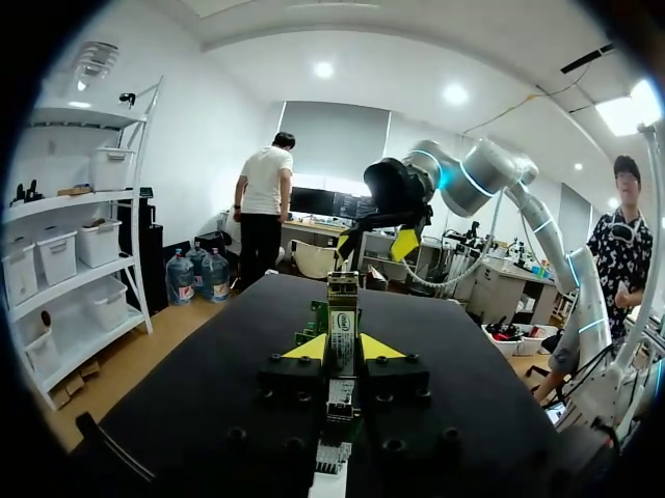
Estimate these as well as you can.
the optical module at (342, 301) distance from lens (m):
0.1
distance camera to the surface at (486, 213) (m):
2.7
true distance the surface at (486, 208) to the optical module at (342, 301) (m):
3.5
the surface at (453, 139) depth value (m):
2.7
